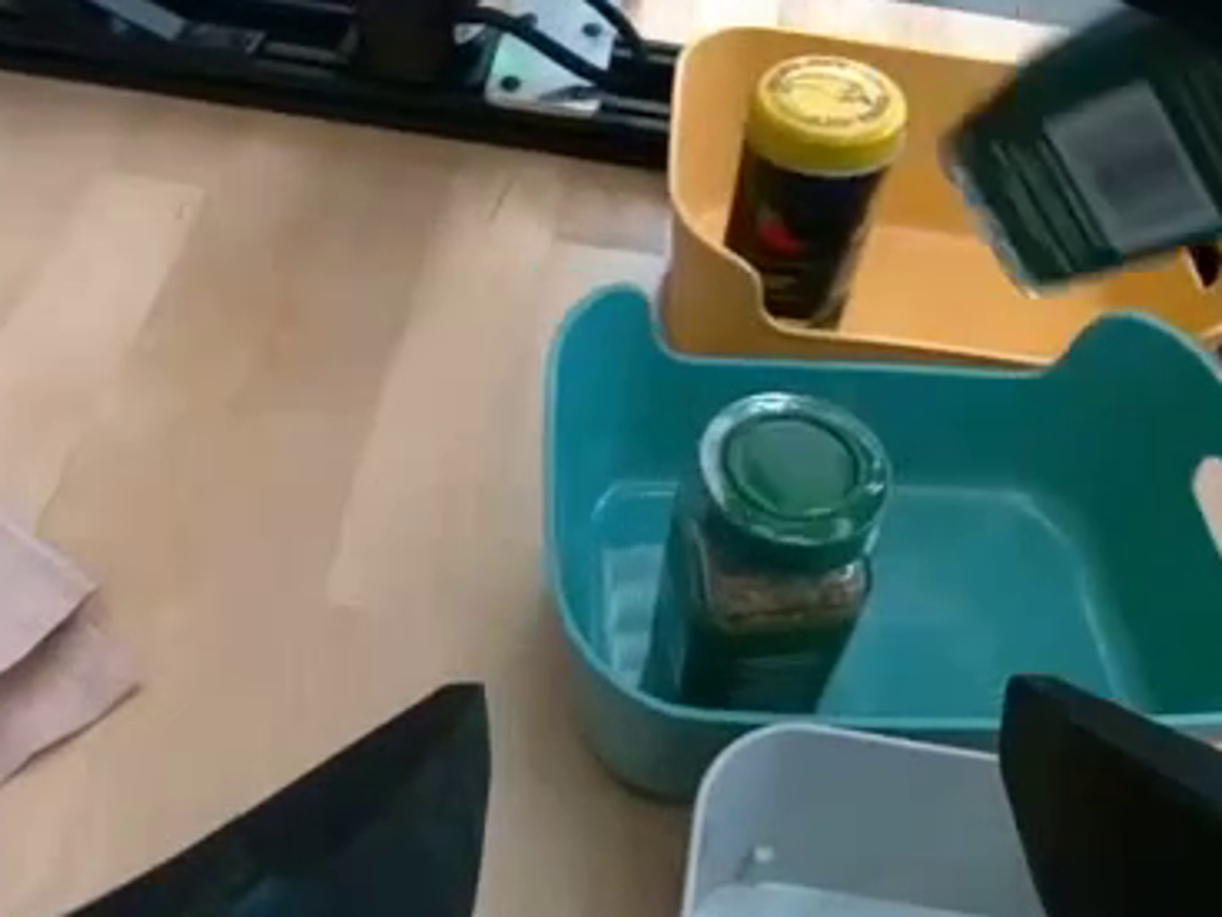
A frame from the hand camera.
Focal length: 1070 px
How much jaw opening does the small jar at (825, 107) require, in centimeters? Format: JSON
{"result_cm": 4.4}

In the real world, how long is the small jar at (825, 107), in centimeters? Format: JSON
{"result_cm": 8.5}

